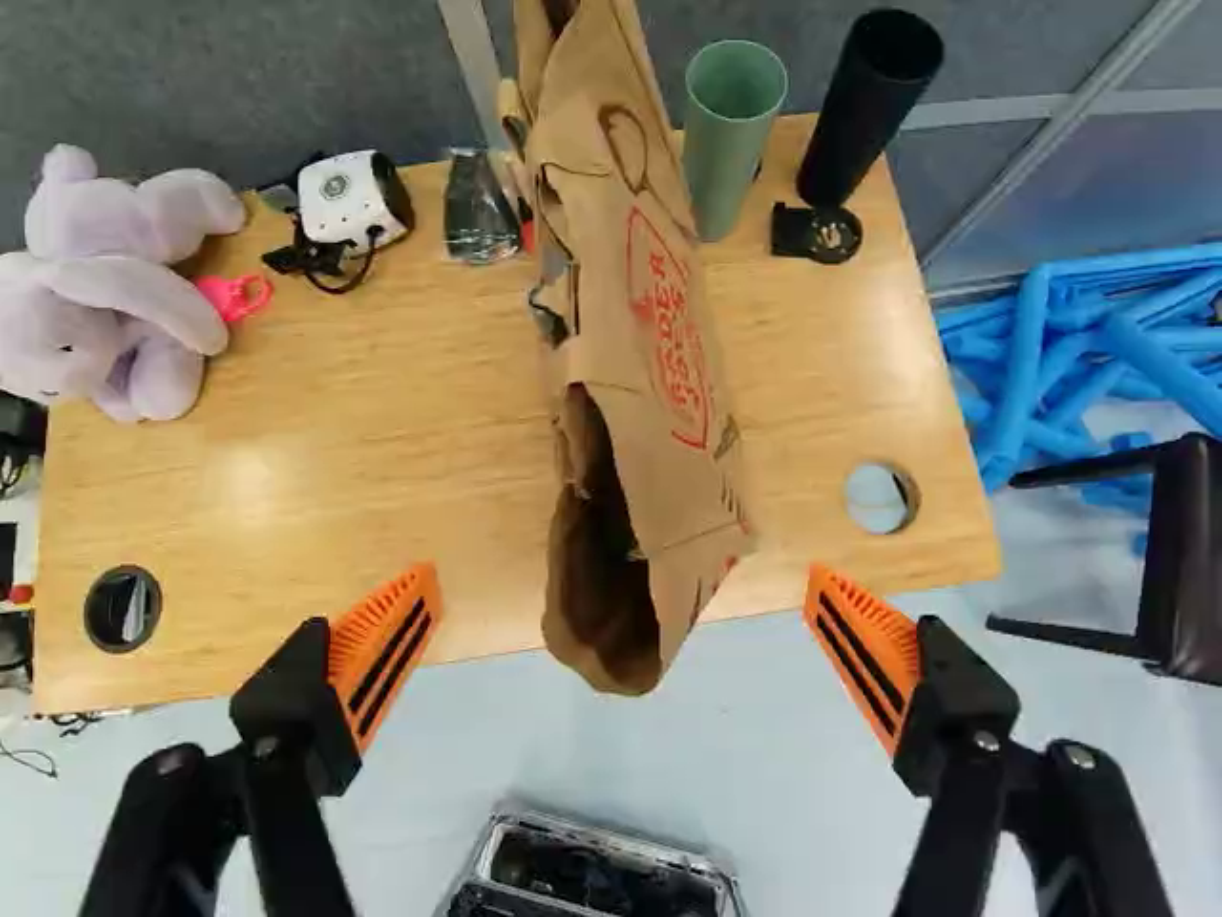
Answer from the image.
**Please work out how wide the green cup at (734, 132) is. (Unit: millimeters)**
75 mm

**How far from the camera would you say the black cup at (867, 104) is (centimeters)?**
41.8 cm

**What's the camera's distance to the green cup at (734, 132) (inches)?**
15.6 in

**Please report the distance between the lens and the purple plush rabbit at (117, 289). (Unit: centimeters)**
39.6 cm

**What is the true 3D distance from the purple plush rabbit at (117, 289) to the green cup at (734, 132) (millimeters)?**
570 mm

